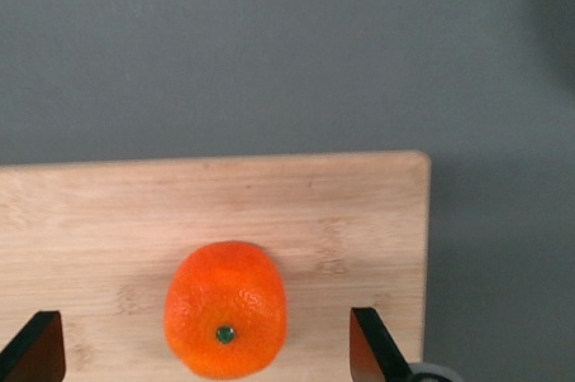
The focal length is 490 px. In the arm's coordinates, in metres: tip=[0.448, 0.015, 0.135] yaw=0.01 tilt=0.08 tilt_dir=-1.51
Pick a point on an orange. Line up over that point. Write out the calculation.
Orange: pixel (226, 301)
Where the gripper would land: (221, 225)
Error right in the picture ≈ 0.003 m
Error up in the picture ≈ -0.024 m
Picture right, in the arm's axes = (cos(yaw), sin(yaw)) = (cos(0.01), sin(0.01)) = (1.000, 0.010)
Picture up, in the arm's axes = (-sin(yaw), cos(yaw)) = (-0.010, 1.000)
Move = error right × picture right + error up × picture up = 0.003 × (1.000, 0.010) + (-0.024) × (-0.010, 1.000) = (0.003, -0.024) m
Goal = tip + move = (0.448, 0.015) + (0.003, -0.024) = (0.451, -0.009) m
Length of the move = √(0.003² + (-0.024)²) = 0.024 m
Lined up before moving (within 0.02 m)? 0.024 ≥ 0.02, so no
